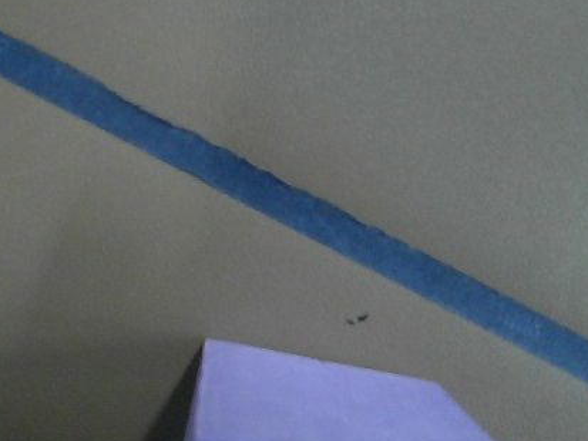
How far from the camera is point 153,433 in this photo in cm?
16.2

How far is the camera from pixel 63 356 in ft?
0.522

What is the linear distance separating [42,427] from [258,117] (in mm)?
93

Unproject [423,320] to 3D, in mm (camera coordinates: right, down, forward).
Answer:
(32, 25, 166)

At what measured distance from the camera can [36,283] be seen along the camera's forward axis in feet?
0.515

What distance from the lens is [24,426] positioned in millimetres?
160

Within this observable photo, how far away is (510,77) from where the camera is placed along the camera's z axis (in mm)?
163

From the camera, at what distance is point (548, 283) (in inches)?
6.62

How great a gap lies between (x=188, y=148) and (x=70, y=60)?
35mm

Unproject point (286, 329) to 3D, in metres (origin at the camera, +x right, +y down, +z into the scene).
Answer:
(-0.002, 0.027, 0.163)

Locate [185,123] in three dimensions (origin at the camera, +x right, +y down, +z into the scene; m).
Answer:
(-0.026, -0.023, 0.157)

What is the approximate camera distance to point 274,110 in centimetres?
15.9

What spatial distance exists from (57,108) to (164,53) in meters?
0.029

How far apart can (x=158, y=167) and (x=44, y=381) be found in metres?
0.060

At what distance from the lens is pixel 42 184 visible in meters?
0.155

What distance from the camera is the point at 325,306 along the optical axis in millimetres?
164

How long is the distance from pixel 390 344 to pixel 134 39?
9.7cm

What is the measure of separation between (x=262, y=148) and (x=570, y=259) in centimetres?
8.2
